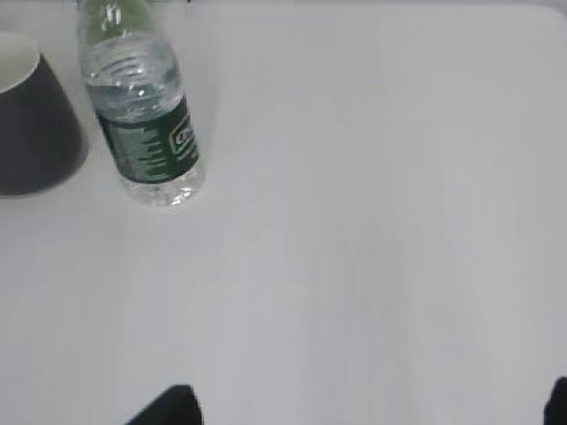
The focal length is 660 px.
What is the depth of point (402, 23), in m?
0.614
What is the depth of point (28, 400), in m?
0.379
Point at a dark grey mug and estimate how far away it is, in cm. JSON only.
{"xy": [4, 113], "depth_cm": 40.2}
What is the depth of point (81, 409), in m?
0.378
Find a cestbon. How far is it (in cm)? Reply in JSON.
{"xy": [137, 113], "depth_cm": 40.4}
